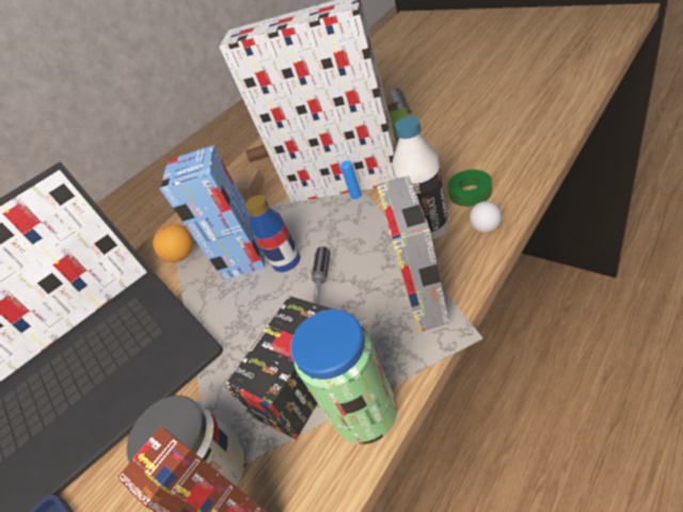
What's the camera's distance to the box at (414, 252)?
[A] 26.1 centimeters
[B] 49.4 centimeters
[B] 49.4 centimeters
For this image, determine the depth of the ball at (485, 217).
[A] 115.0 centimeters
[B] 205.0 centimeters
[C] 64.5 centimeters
[C] 64.5 centimeters
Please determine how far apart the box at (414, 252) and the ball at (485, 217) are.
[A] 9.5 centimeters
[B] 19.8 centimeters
[B] 19.8 centimeters
